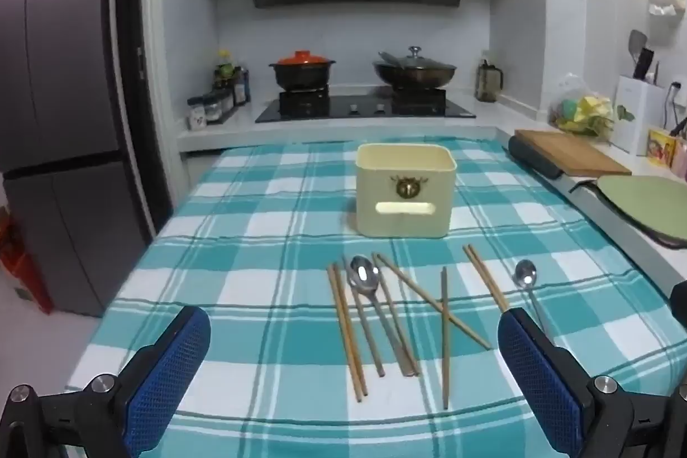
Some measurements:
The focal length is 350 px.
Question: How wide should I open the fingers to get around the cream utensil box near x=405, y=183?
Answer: 15.5cm.

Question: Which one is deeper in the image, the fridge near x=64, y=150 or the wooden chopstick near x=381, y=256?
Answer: The fridge.

